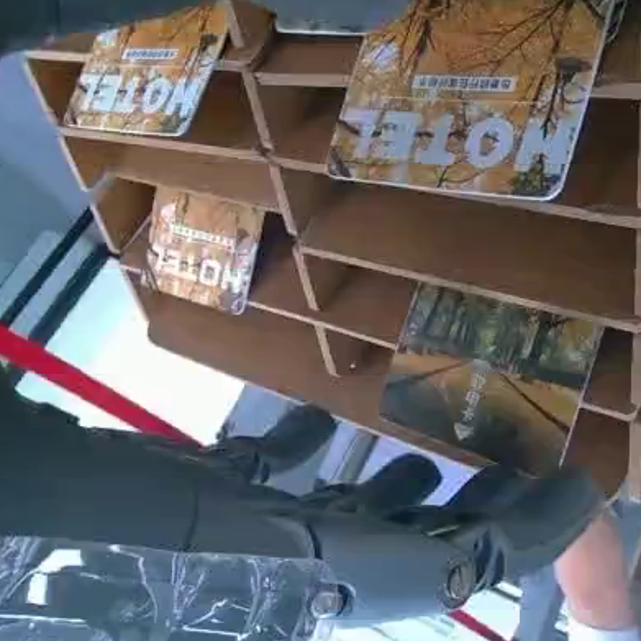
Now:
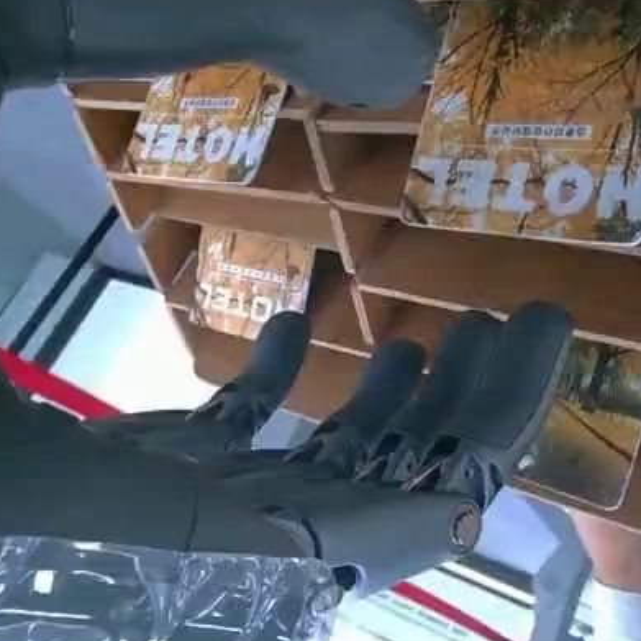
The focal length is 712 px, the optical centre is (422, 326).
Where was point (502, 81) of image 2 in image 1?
[432, 32]
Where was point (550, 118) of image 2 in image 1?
[476, 70]
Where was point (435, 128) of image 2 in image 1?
[364, 80]
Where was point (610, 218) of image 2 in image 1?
[527, 172]
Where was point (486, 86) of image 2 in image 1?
[416, 36]
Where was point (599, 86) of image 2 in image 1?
[526, 36]
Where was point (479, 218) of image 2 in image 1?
[400, 171]
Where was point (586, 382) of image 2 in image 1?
[525, 353]
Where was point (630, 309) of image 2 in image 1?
[565, 276]
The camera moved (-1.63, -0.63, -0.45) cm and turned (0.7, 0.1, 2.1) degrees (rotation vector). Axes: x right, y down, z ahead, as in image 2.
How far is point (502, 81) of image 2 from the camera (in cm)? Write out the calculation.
Match in image 1: (432, 32)
Lens distortion: small
Without the rotation = (432, 32) rotated by (-0.7, -0.1, -2.1) degrees = (420, 42)
Parallax in x = 420 - 502 = -82 px
Pixels from centre = 420 - 422 = -2 px
Depth = (focal length × move right - pixels from centre × move ahead) / parallax = (712 × (-1.63) - (-2) × (-0.45)) / (-82) = (-1160.56 - 0.9) / (-82) = -1161.46 / (-82) = 14.2 cm
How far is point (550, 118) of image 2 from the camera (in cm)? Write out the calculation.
Match in image 1: (476, 70)
Lens distortion: small
Without the rotation = (476, 70) rotated by (-0.7, -0.1, -2.1) degrees = (465, 78)
Parallax in x = 465 - 550 = -85 px
Pixels from centre = 465 - 422 = 43 px
Depth = (focal length × move right - pixels from centre × move ahead) / parallax = (712 × (-1.63) - 43 × (-0.45)) / (-85) = (-1160.56 - (-19.35)) / (-85) = -1141.21 / (-85) = 13.4 cm
